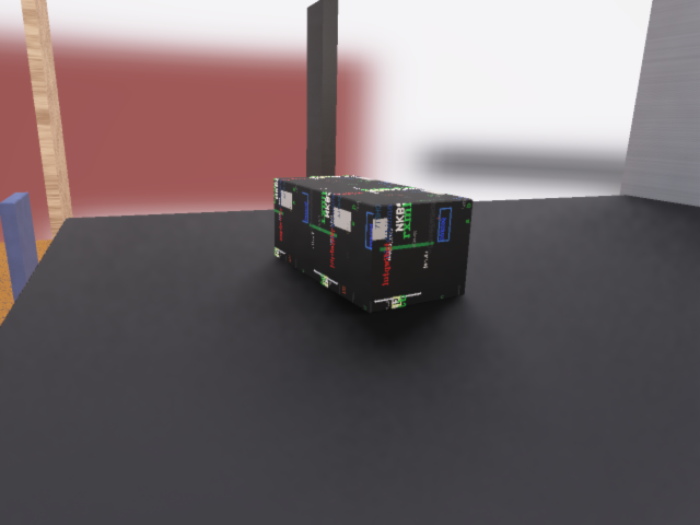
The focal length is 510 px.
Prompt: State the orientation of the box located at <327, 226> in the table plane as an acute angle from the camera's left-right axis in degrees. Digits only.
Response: 60

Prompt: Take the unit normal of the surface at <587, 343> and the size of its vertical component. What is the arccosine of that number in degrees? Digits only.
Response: 0

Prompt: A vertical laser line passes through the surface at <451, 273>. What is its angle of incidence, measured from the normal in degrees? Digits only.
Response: 90

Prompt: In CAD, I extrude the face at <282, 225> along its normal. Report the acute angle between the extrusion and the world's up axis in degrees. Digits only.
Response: 90

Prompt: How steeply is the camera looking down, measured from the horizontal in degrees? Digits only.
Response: 15

